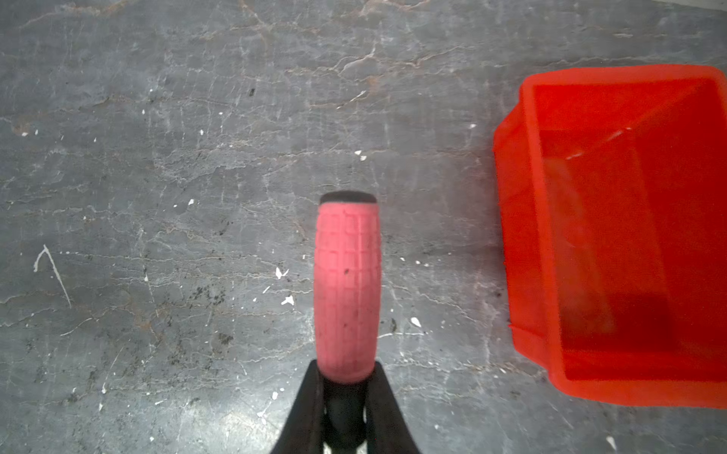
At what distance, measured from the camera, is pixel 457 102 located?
0.248 m

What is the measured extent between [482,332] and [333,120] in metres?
0.224

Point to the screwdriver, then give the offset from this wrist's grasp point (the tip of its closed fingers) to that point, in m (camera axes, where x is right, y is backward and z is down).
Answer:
[348, 290], offset (0.001, 0.026, -0.034)

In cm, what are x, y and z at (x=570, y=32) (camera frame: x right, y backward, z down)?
(21.9, -25.2, -17.8)

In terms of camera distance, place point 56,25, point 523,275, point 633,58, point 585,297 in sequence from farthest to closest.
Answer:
point 56,25 > point 633,58 > point 585,297 > point 523,275

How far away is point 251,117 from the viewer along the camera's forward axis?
26.1 centimetres

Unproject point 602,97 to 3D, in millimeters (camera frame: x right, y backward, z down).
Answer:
(190, -191, -90)

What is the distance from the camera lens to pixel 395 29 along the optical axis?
0.875 ft

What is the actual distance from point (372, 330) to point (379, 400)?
16 millimetres

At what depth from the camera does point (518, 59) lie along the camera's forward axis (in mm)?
251

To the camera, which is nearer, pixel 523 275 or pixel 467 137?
pixel 523 275

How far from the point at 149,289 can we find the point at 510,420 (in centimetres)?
32.6

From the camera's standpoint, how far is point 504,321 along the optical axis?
211 millimetres

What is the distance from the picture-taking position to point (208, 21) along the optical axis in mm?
286

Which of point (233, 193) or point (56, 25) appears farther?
point (56, 25)

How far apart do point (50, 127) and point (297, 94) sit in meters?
0.273

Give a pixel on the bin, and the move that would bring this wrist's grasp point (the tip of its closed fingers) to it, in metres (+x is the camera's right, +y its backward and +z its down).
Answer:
[519, 220], offset (0.128, -0.096, -0.055)

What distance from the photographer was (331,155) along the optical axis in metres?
0.248

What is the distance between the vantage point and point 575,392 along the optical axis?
14.7 cm
